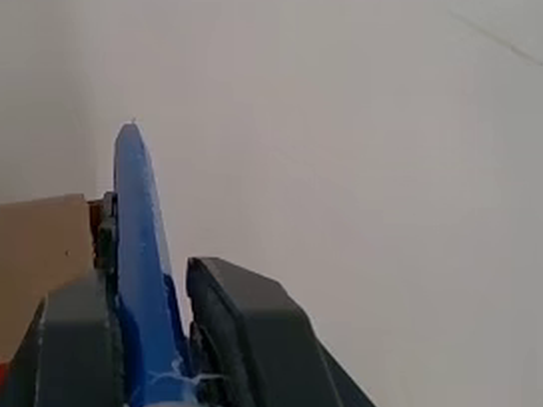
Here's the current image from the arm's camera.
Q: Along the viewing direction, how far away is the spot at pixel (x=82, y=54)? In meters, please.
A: 0.299 meters
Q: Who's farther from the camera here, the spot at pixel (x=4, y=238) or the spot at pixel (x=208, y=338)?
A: The spot at pixel (x=4, y=238)
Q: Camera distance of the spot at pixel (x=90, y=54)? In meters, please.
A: 0.299 meters
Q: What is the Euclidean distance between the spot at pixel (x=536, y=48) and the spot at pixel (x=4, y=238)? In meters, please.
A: 0.212 meters
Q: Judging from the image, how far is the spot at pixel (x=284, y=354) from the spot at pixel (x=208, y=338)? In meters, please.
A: 0.010 meters
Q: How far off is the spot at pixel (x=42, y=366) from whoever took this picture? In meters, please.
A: 0.066 meters
